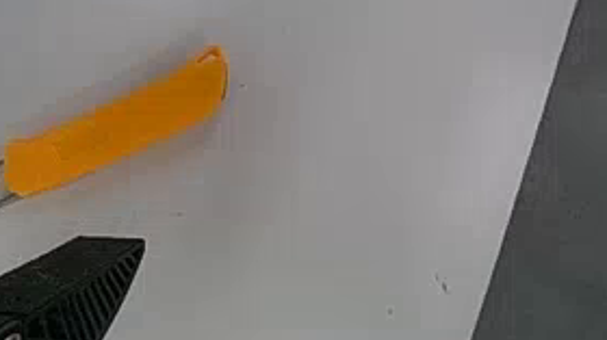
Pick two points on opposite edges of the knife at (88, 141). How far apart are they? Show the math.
True span: about 2.9 cm
Opposite edges: (77, 117), (101, 168)
Span in pixels = sqrt((101 - 77)^2 + (168 - 117)^2) = 56 px
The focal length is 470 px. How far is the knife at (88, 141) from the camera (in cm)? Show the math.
Distance from the camera = focal length * true span / span in pixels = 470 * 2.9 / 56 = 24.3 cm
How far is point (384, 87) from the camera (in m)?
0.344
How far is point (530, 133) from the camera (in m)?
0.392
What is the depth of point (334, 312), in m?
0.287
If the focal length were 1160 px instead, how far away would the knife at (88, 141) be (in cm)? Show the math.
Distance from the camera = focal length * true span / span in pixels = 1160 * 2.9 / 56 = 60.1 cm
